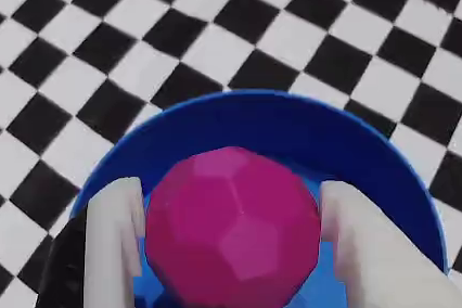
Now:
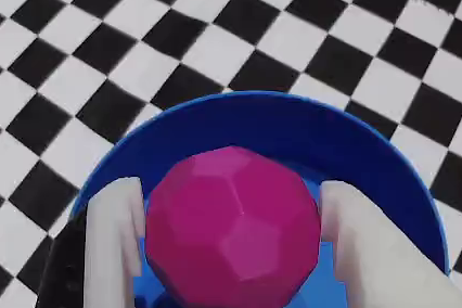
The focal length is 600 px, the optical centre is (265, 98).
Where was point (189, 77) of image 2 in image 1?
[188, 76]
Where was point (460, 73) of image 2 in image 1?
[459, 72]
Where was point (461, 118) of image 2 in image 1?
[460, 117]
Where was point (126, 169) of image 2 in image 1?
[126, 169]
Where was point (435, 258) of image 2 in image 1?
[434, 257]
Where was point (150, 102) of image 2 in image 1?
[150, 102]
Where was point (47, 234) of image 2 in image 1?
[47, 234]
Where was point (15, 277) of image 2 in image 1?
[16, 276]
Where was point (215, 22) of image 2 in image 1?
[215, 21]
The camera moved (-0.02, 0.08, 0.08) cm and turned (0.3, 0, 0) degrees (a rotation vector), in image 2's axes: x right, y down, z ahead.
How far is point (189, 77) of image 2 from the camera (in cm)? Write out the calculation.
Match in image 1: (188, 76)
Lens distortion: small
Without the rotation = (188, 76) rotated by (-0.3, 0, 0) degrees = (188, 79)
Shift in y = 79 − 77 = 2 px, too small to triangulate
Estimated depth ≈ 21.7 cm
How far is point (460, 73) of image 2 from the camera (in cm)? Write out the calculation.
Match in image 1: (459, 72)
Lens distortion: too large to triangulate
Estimated depth ≈ 22.1 cm
